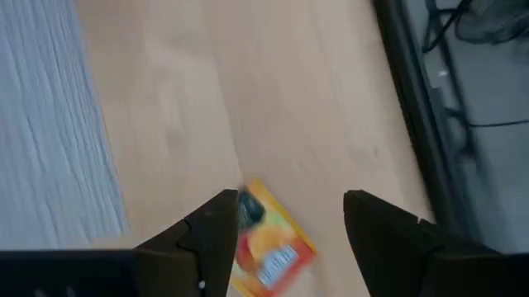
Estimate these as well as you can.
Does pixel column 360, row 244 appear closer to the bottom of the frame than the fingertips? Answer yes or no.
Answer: yes
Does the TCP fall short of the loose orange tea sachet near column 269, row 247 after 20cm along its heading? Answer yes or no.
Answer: no
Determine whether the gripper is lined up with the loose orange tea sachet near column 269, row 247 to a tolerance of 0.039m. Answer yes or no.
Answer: no
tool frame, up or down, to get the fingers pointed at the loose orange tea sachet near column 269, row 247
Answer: down
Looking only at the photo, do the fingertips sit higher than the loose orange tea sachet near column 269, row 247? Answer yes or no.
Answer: yes
